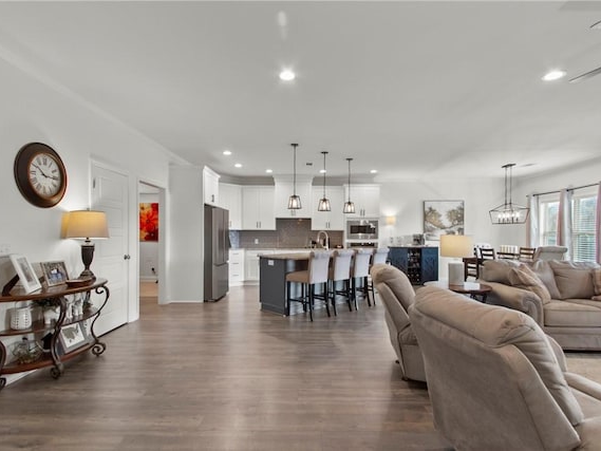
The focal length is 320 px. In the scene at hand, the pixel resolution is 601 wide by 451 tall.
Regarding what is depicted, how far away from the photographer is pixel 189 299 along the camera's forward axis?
604 cm

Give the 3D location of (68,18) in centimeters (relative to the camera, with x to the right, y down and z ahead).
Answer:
(-156, -140, 224)

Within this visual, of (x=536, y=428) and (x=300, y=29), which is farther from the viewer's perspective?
(x=300, y=29)

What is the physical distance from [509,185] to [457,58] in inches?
285

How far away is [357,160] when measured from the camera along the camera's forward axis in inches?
250

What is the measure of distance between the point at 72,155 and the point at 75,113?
469mm

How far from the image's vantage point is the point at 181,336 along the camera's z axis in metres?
4.05

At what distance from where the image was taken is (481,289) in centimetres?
355

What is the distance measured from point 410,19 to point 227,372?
320cm

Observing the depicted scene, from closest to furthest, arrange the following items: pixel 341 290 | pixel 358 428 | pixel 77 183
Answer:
pixel 358 428
pixel 77 183
pixel 341 290

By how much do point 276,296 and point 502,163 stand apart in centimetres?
537

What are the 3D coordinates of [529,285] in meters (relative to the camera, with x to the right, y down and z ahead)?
(2.60, 0.68, 3.50)

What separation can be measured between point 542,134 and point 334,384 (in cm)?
464

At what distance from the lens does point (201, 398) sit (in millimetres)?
2518

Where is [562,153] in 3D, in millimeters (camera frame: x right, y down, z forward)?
(4779, -1307, 5620)

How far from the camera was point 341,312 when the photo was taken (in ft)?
17.1

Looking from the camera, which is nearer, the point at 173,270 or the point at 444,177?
the point at 173,270

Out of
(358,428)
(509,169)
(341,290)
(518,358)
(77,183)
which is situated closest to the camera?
(518,358)

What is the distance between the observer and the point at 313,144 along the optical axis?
5207 mm

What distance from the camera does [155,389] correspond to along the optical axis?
269cm

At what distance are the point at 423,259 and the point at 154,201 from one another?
7.13m

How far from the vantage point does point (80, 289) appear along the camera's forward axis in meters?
3.06

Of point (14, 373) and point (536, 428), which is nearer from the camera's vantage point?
point (536, 428)
